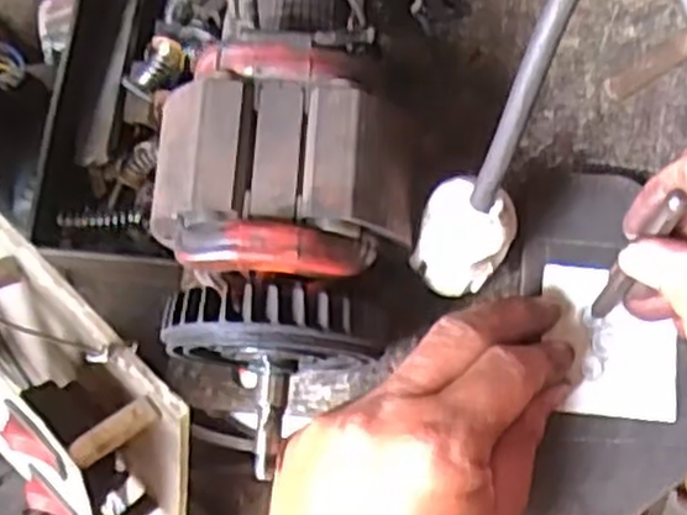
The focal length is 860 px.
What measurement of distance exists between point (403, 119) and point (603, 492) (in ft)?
0.595

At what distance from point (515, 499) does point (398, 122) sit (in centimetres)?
17.5

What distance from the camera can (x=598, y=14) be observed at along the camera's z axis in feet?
1.265

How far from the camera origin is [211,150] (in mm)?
300

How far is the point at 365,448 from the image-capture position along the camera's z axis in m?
0.278

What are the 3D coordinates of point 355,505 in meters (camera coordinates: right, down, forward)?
(0.004, 0.081, 0.277)

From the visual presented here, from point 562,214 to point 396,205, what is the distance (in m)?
0.081

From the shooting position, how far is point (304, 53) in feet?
1.000

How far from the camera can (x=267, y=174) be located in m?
0.301

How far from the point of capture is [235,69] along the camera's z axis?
12.15 inches

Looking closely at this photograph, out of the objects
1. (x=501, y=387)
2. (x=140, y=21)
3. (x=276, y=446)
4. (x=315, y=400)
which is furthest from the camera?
(x=140, y=21)

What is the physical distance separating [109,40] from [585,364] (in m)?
0.275

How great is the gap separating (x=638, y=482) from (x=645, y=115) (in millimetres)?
160

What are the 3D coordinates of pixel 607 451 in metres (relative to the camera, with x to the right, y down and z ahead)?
(0.103, 0.076, 0.325)

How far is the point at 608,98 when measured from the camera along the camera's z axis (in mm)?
373

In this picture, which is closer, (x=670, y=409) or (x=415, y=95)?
(x=670, y=409)

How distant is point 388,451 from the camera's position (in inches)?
10.82

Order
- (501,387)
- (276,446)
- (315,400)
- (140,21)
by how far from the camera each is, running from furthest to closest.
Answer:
(140,21)
(315,400)
(276,446)
(501,387)

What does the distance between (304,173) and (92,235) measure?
0.553 feet

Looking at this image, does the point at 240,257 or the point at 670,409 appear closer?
the point at 240,257

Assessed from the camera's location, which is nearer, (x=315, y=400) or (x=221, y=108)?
(x=221, y=108)

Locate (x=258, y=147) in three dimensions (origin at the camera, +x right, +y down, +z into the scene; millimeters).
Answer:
(-28, -37, 304)

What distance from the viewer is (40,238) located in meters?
0.413
